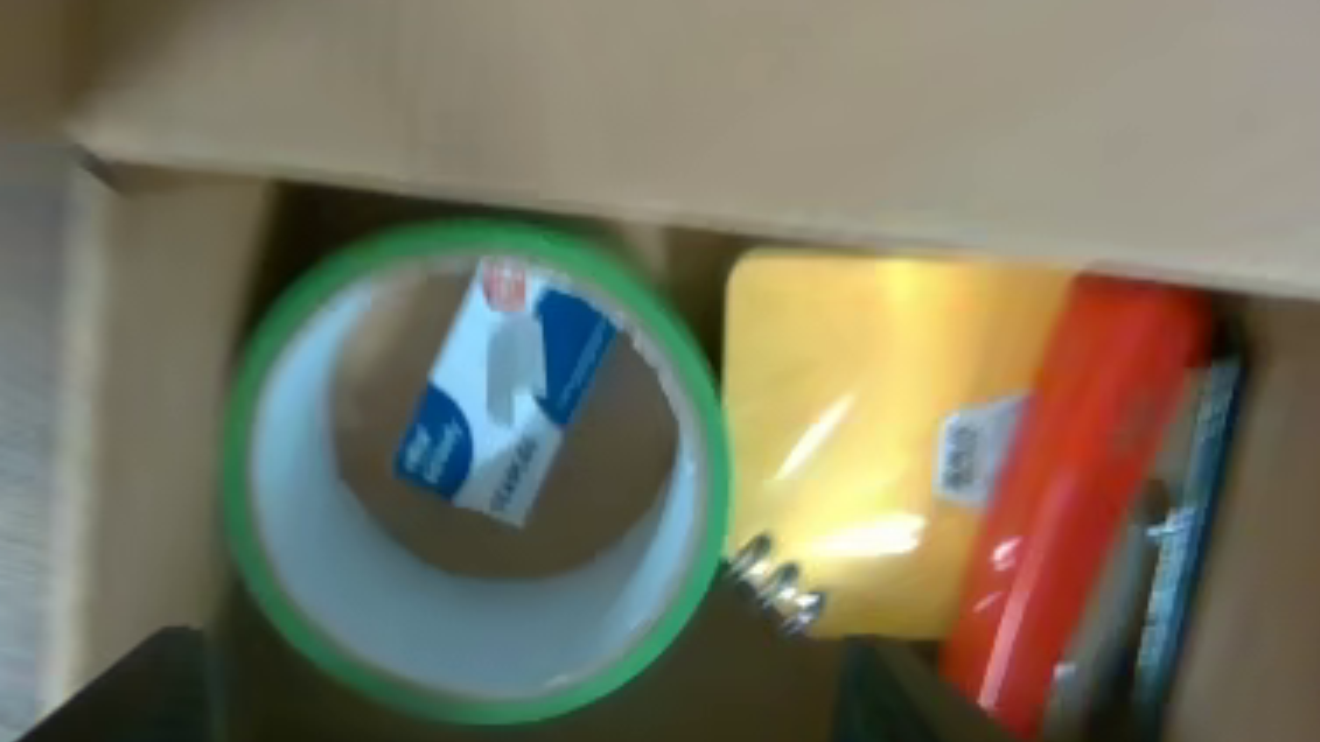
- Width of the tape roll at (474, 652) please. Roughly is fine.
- Roughly 87 millimetres.
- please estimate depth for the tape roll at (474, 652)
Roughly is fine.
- Roughly 212 millimetres.
